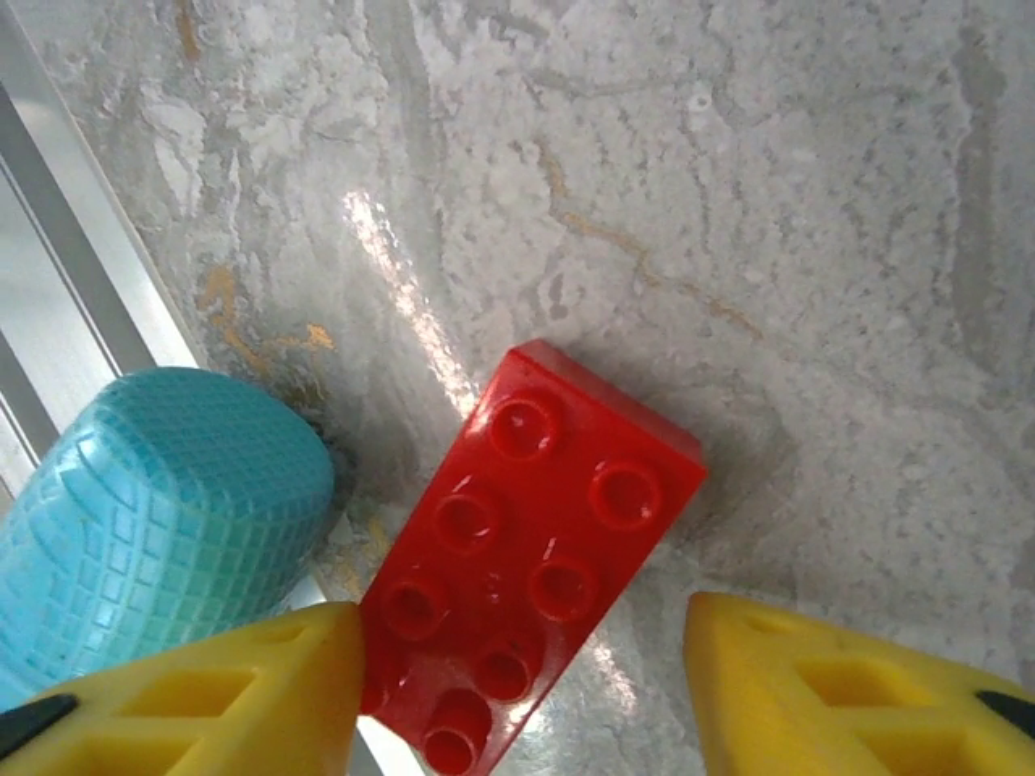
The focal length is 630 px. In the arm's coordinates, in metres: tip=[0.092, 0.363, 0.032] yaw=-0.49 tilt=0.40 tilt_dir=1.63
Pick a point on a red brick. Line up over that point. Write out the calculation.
Red brick: pixel (534, 535)
Where the gripper would land: (526, 627)
Offset right in the image ≈ 0.002 m
Offset up in the image ≈ 0.016 m
Image right, in the arm's axes = (cos(yaw), sin(yaw)) = (cos(-0.49), sin(-0.49)) = (0.882, -0.471)
Image up, in the arm's axes = (-sin(yaw), cos(yaw)) = (0.471, 0.882)
Move = offset right × image right + offset up × image up = 0.002 × (0.882, -0.471) + 0.016 × (0.471, 0.882) = (0.009, 0.013) m
New position = tip + move = (0.092, 0.363) + (0.009, 0.013) = (0.101, 0.376) m
Length of the move = √(0.009² + 0.013²) = 0.016 m
Lined up already (within 0.02 m)? 0.016 < 0.02, so yes
